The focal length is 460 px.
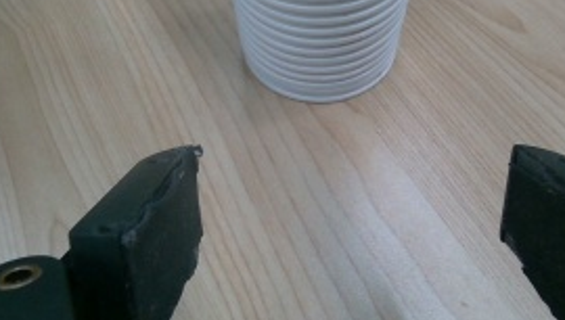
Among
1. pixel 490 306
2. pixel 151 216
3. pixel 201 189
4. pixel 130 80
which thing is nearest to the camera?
pixel 151 216

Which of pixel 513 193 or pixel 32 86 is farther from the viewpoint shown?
pixel 32 86

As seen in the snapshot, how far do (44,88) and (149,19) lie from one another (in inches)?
2.28

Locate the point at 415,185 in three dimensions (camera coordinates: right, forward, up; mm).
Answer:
(53, 179, -10)

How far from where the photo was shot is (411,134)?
189mm

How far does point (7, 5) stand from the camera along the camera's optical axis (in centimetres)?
23.9

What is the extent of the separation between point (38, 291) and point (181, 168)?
1.30 inches

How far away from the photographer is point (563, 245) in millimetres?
76

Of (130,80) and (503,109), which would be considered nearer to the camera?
(503,109)

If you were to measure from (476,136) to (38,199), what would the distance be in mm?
180

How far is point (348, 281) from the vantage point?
16.4 centimetres

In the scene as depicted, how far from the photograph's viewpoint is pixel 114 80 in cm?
21.3

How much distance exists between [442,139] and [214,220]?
9.9 cm

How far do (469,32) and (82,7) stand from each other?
7.59 inches

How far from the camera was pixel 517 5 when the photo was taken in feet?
0.711

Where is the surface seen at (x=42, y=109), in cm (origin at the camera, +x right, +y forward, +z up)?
(-10.6, 20.8, 2.2)

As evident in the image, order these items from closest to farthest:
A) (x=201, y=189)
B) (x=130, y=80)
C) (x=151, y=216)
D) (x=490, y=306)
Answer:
(x=151, y=216)
(x=490, y=306)
(x=201, y=189)
(x=130, y=80)

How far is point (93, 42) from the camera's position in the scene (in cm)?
22.4

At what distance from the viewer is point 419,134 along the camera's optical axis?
189mm

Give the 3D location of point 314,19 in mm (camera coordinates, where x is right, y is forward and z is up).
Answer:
(11, 155, 48)

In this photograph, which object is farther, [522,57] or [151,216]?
[522,57]

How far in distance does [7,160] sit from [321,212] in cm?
13.3

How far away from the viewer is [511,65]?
0.201 metres
